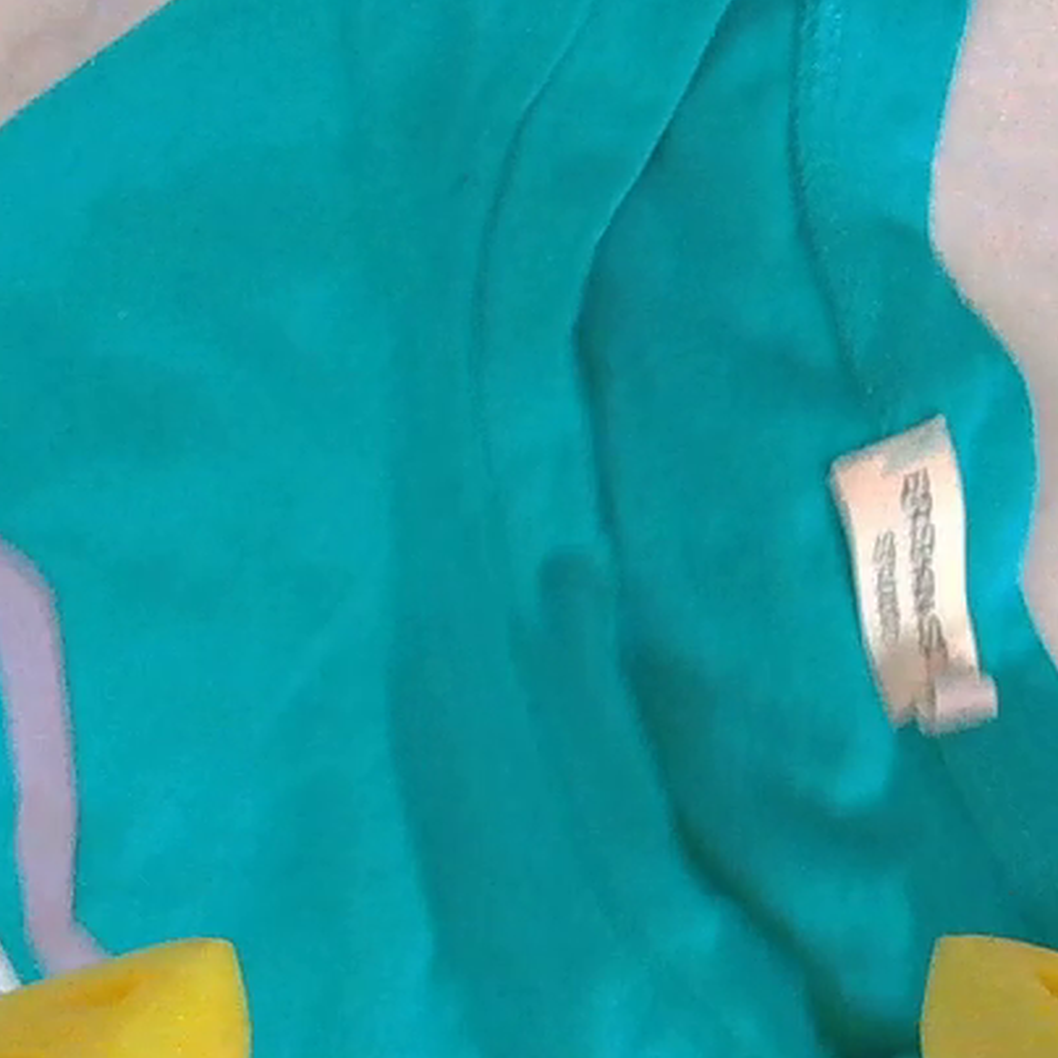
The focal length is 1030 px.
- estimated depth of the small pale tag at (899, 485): 13.4 cm.
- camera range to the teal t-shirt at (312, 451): 16.2 cm.
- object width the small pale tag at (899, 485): 1.6 cm.
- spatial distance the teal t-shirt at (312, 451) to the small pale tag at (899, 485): 8.8 cm.
